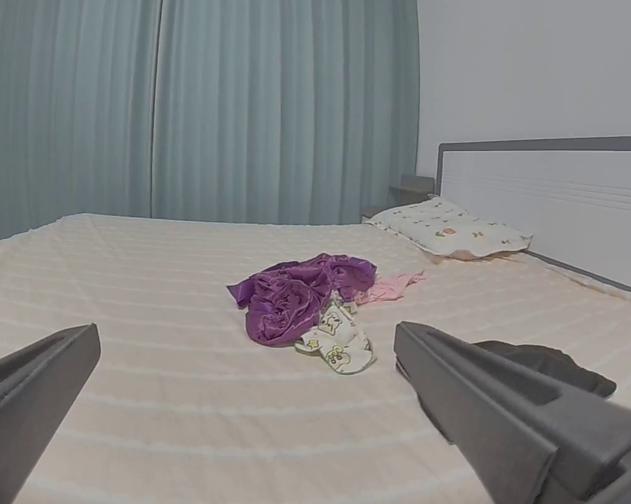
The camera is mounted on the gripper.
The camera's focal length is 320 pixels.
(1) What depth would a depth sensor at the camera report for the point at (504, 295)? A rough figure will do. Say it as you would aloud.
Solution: eight hundred eighty-nine millimetres
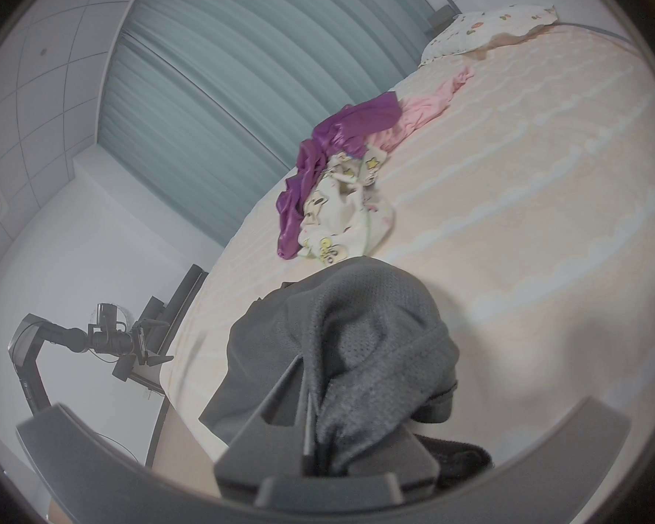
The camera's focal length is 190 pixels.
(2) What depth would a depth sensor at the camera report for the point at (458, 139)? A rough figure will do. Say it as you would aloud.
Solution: one hundred ninety-five millimetres
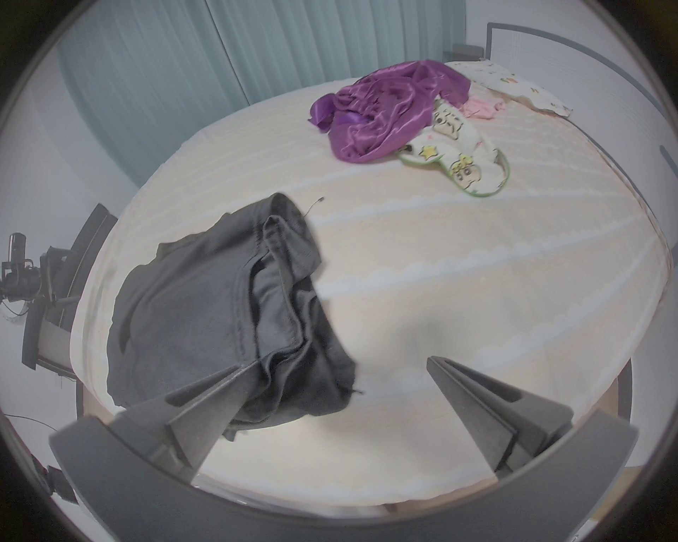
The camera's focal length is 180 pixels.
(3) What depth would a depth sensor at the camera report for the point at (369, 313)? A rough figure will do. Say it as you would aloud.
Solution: one hundred thirty millimetres
